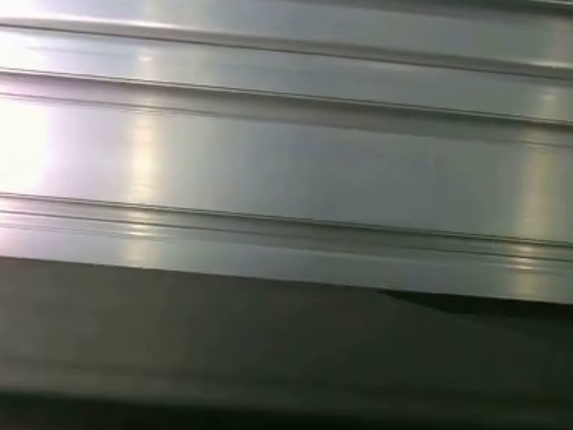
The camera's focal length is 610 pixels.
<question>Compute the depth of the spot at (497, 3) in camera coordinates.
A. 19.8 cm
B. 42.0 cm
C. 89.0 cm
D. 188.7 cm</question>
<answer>A</answer>
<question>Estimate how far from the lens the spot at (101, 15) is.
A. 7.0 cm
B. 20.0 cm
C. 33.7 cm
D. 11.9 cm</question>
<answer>B</answer>
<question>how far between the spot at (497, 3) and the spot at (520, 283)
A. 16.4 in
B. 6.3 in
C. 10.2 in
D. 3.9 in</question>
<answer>D</answer>
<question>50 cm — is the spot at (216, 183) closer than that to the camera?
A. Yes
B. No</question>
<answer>A</answer>
